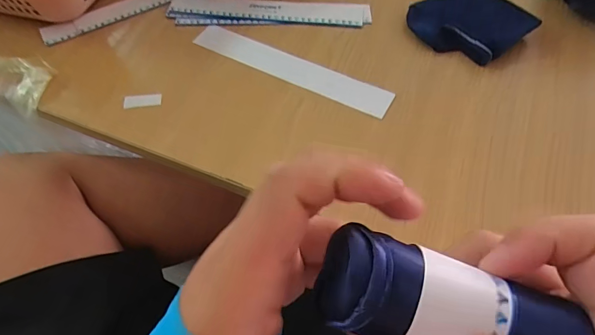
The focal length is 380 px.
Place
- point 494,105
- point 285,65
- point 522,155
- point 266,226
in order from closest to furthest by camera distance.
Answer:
point 266,226, point 522,155, point 494,105, point 285,65

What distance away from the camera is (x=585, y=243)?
5.36 inches

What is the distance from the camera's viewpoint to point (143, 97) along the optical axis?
0.36m

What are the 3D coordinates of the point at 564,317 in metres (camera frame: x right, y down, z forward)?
(0.100, 0.056, 0.141)

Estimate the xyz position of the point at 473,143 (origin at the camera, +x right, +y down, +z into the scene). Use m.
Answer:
(0.149, -0.021, 0.320)

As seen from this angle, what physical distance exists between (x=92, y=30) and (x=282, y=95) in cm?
23.5

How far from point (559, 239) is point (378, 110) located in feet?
0.75

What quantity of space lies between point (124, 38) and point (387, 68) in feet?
0.93

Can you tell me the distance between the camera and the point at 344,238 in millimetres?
152

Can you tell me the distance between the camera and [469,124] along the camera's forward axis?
13.06 inches

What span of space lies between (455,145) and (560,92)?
0.393ft

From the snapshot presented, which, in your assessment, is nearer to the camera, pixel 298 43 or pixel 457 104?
pixel 457 104

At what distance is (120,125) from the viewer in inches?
13.55

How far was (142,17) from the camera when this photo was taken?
428mm

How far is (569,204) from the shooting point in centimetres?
28.4

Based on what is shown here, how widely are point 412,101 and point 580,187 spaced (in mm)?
148

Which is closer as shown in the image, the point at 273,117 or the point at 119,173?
the point at 273,117

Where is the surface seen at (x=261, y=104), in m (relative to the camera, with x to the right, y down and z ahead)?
(-0.034, -0.059, 0.354)

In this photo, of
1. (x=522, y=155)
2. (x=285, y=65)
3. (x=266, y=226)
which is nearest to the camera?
(x=266, y=226)

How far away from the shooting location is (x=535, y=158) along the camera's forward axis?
30.4 cm

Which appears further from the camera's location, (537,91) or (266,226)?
(537,91)

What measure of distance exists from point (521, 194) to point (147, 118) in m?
0.32

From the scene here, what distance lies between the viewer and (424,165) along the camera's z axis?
313 millimetres
